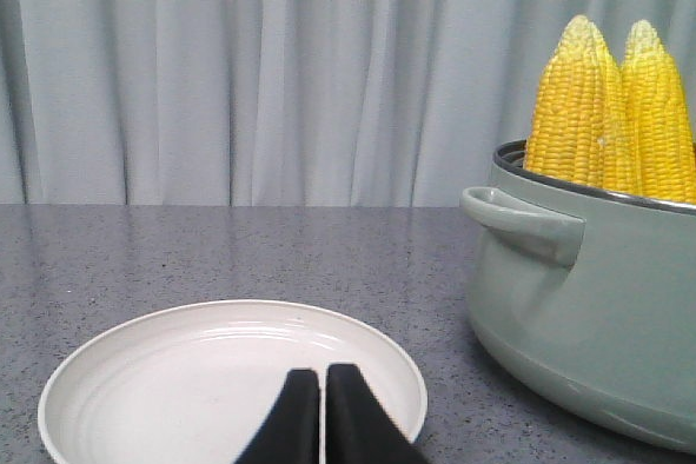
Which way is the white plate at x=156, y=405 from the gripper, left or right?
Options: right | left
left
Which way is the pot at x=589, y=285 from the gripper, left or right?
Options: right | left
right
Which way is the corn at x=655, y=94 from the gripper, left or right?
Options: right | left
right
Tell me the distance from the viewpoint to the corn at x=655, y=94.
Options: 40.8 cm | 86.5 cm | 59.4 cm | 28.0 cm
40.8 cm
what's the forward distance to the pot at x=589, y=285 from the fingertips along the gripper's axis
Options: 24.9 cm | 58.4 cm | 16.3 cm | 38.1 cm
16.3 cm
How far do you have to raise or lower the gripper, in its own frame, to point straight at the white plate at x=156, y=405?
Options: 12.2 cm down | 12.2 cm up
12.2 cm down
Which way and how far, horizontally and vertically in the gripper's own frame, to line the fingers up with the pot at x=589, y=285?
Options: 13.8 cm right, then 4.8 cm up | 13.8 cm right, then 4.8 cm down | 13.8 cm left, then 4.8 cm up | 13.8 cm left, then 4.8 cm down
13.8 cm right, then 4.8 cm down
